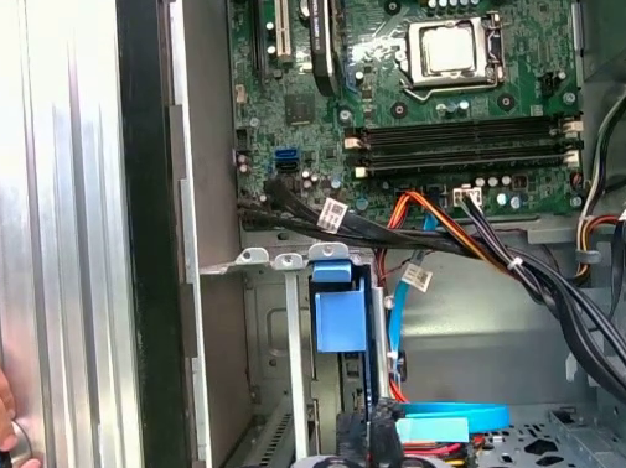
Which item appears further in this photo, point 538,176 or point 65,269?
point 65,269

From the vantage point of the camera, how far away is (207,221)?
288 millimetres

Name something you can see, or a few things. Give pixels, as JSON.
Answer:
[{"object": "light-blue cable", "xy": [454, 414]}]

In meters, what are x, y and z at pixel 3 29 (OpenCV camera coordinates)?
(-0.250, -0.166, 0.407)

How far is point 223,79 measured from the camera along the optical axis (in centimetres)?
35.2

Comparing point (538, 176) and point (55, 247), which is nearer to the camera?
point (538, 176)

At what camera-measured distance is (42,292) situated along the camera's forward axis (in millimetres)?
403

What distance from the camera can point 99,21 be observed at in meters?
0.398

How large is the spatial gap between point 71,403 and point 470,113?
1.259 ft

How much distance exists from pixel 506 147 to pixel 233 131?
195 millimetres

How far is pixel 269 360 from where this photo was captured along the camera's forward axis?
14.73 inches

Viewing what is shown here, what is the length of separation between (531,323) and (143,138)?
11.66 inches

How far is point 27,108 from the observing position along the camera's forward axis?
40.3cm

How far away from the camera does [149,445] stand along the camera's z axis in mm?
206

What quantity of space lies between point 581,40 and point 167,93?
295 mm

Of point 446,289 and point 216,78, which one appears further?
point 446,289

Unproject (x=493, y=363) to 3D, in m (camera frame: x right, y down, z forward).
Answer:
(0.136, 0.097, 0.358)

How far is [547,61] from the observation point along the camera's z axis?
33.8 centimetres
